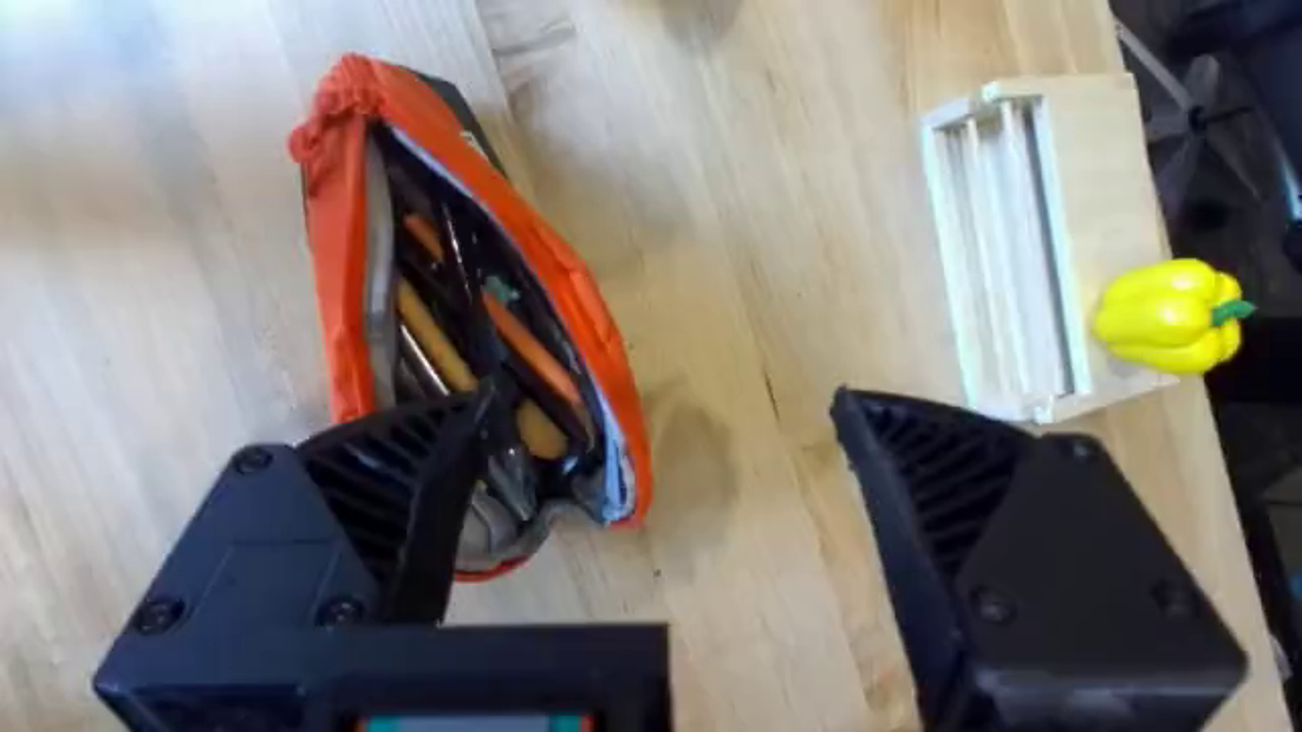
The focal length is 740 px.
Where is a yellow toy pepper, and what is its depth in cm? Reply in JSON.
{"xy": [1168, 318], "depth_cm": 37.5}
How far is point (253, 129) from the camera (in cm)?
34.3
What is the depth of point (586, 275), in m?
0.287
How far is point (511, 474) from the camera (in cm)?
33.7
